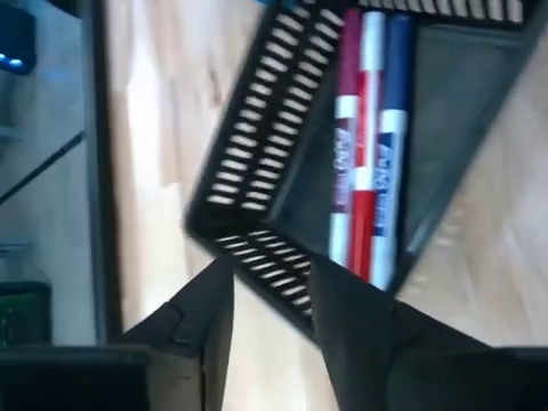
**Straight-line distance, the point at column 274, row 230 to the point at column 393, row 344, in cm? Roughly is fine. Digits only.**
16

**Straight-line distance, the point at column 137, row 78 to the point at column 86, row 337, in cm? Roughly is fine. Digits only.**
210

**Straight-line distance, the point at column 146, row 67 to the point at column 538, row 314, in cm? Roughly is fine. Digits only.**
33

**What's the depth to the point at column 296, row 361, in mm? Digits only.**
210

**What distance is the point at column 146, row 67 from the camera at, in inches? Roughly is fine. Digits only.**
13

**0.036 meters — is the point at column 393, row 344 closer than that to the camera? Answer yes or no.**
No.

